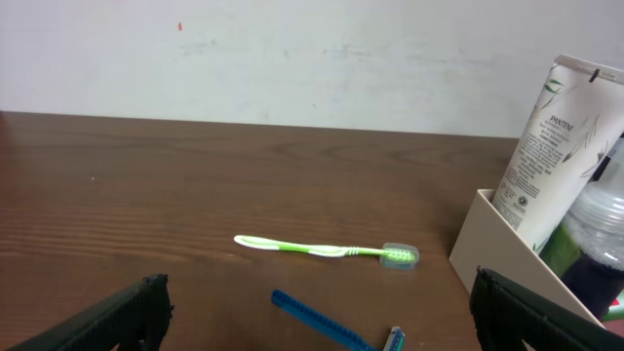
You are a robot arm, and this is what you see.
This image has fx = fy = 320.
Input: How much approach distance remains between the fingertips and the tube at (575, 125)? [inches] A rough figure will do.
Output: The remaining forward travel before the fingers are even with the tube at (575, 125) is 5 in.
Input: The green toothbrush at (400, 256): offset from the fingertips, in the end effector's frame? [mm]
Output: In the end effector's own frame, reaching the green toothbrush at (400, 256) takes a move of 86 mm right, 139 mm down and 177 mm forward.
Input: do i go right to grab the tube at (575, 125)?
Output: Yep.
